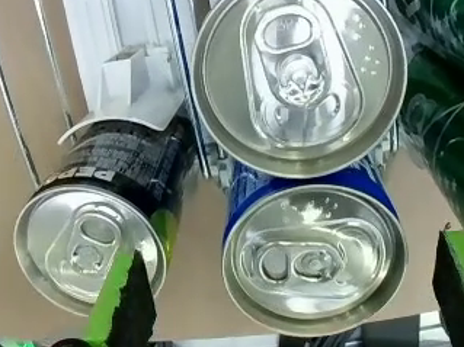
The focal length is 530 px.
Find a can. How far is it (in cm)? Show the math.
Position in the image: (298, 74)
Edges: (200, 34), (401, 103)
Span in the image = sqrt((401 - 200)^2 + (103 - 34)^2) = 213 px
Physical span ≈ 5.1 cm
Depth = focal length * physical span / span in the image = 530 * 5.1 / 213 = 12.7 cm
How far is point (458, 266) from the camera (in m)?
0.121
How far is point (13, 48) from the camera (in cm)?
26.8
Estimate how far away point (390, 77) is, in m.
0.123
